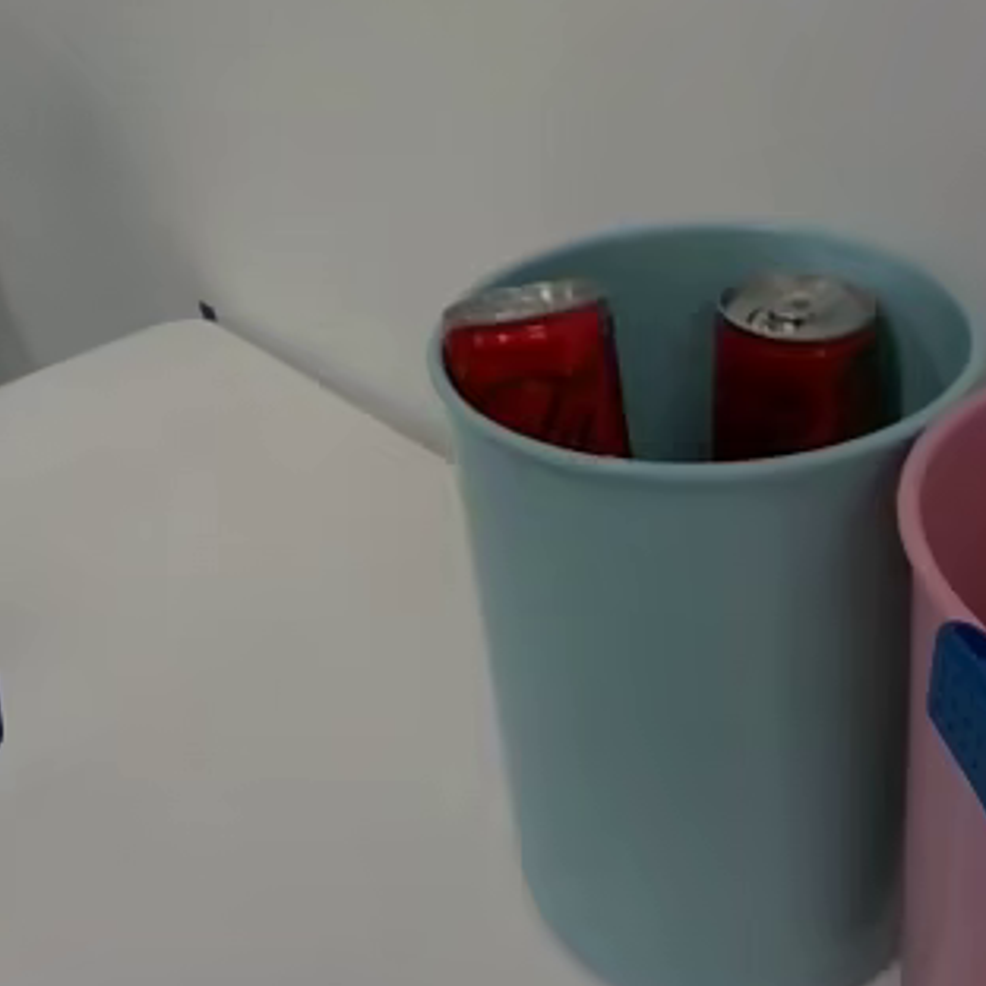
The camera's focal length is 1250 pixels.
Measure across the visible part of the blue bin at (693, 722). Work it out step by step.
Physical span ≈ 26.5 cm
Opposite edges: (609, 985), (729, 227)
Span in the image = sqrt((729 - 609)^2 + (985 - 227)^2) = 767 px
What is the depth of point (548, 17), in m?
0.55
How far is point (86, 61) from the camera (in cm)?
102.2
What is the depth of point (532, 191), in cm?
60.4
